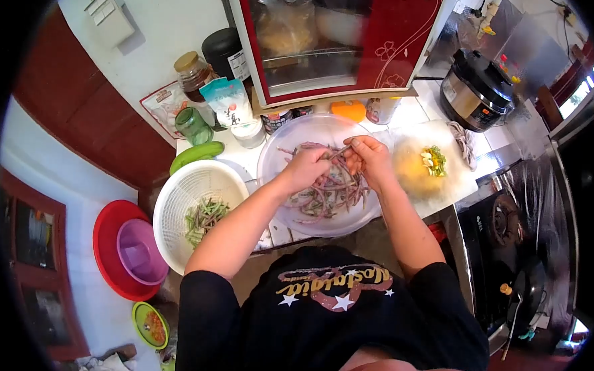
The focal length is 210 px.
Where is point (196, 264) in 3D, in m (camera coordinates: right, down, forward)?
(-0.164, 0.127, 0.287)

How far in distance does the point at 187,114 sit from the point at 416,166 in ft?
2.41

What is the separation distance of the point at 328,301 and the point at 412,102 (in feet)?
2.56

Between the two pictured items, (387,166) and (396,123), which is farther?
(396,123)

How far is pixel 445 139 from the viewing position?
23.52 inches

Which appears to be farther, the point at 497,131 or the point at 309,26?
the point at 497,131

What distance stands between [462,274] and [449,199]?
540 mm

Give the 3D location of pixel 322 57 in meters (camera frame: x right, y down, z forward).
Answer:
(0.085, -0.469, 0.641)

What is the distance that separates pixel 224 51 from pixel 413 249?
1.940 feet

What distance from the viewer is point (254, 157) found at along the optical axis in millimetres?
620

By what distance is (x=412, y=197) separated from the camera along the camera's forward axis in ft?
1.76

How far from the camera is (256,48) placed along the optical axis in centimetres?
31.8

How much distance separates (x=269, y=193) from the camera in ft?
1.09

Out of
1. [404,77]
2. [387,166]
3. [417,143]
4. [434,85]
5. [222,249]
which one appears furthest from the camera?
[434,85]

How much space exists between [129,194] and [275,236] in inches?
62.05

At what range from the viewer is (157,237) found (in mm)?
460

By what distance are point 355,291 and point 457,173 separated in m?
0.58

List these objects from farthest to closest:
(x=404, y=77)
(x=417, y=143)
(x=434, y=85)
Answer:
(x=434, y=85) > (x=417, y=143) > (x=404, y=77)

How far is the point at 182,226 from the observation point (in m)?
0.55

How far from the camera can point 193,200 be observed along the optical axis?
58.2 cm

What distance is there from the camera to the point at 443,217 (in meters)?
0.87

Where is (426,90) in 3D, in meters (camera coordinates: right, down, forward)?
(0.576, -0.433, 0.719)

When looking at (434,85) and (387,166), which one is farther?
(434,85)
